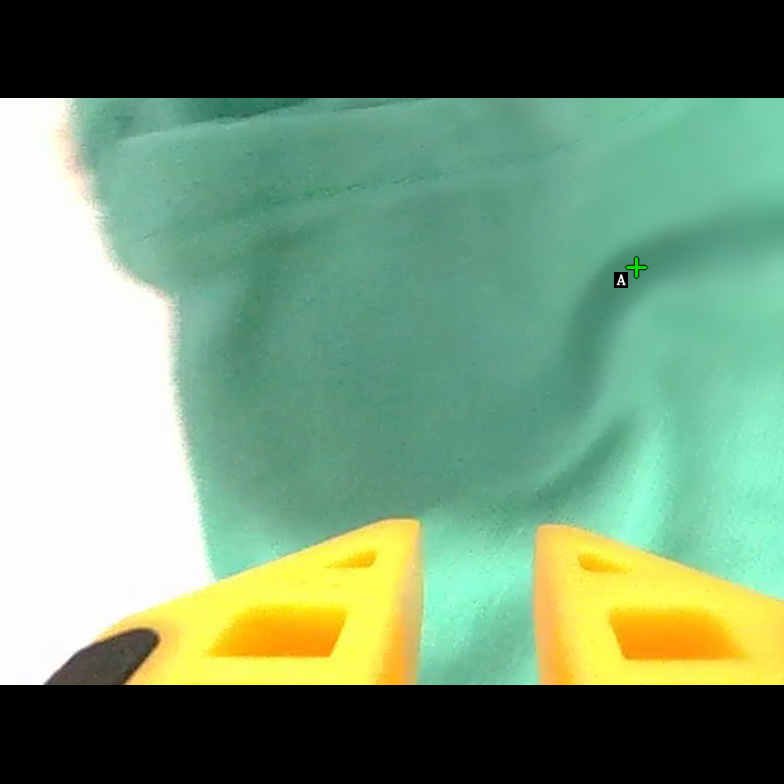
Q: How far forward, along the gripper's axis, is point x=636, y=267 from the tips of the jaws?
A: About 6cm, forward only.
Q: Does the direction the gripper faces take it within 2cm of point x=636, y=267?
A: No
